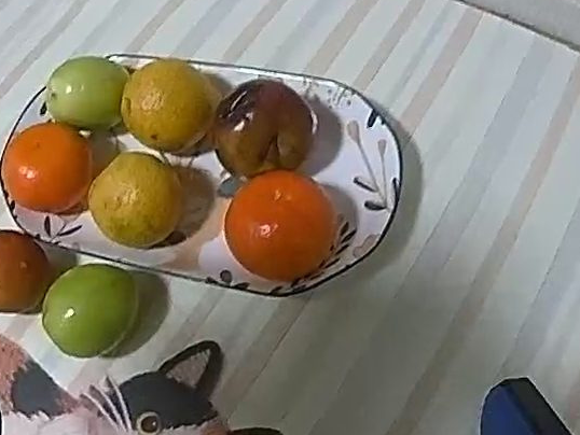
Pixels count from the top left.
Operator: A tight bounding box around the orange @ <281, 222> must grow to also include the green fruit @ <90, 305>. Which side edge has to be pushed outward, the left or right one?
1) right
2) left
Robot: 2) left
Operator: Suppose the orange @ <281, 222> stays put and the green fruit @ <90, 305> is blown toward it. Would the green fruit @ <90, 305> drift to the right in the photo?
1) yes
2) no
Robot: 1) yes
